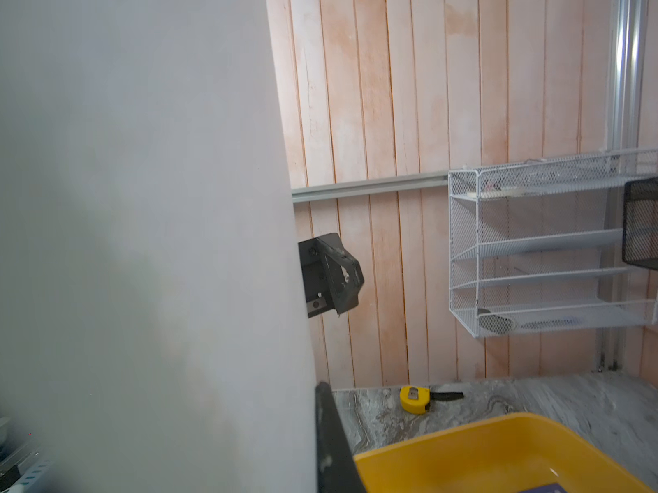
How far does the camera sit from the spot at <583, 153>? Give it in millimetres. I'd say 619 mm.
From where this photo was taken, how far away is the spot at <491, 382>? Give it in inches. Estimated at 24.3 in.
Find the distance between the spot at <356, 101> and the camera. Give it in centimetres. Depth: 60.8 cm.
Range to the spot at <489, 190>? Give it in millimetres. It's roughly 509 mm from the lens.
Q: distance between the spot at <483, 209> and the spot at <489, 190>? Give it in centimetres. roughly 8.7 cm
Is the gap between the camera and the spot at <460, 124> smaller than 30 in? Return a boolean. true
